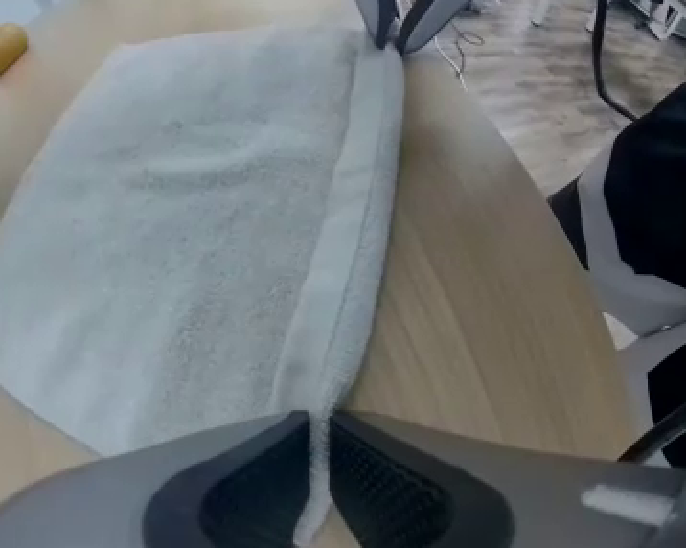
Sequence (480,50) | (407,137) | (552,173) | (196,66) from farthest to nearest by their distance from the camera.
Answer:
(480,50), (552,173), (196,66), (407,137)

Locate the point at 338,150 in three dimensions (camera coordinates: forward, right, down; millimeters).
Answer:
(142, -2, -64)

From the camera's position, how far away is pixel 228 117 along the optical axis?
5.98 inches

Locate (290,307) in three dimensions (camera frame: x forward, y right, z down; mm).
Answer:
(118, -22, 14)

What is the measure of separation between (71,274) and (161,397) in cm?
9.2

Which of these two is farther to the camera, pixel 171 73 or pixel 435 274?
pixel 171 73

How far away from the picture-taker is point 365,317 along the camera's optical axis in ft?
0.383

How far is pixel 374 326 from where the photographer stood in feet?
0.388

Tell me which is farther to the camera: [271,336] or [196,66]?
[196,66]

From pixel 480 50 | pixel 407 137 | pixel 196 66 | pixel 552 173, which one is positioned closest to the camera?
pixel 407 137

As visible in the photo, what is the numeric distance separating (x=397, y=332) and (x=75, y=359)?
158mm

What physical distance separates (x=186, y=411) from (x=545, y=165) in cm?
149.5

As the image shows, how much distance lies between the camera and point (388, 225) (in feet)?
0.429

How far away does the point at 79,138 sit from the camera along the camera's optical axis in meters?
0.154

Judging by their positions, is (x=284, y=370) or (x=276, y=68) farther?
(x=276, y=68)

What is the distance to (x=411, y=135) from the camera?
0.150 m

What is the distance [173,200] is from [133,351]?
0.080m

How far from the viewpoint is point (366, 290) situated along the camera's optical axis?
0.393 ft

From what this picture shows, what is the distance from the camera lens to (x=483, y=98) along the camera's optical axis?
1.237 meters

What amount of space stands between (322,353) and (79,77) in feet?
1.124

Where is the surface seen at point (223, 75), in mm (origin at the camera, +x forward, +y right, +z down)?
(166, -80, -138)

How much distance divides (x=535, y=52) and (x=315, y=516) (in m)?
2.364

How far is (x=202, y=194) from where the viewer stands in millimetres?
135
